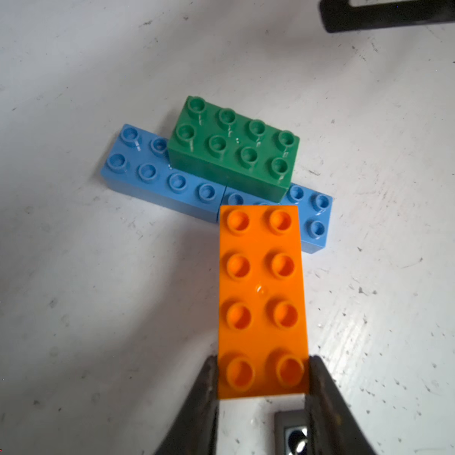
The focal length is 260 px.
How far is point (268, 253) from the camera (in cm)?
9.6
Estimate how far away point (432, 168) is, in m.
0.206
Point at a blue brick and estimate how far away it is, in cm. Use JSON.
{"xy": [136, 173], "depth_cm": 13.8}
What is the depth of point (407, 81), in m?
0.230
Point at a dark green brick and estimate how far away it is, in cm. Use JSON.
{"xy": [230, 149], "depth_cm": 13.2}
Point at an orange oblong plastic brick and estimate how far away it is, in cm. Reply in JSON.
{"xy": [262, 324], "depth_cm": 8.8}
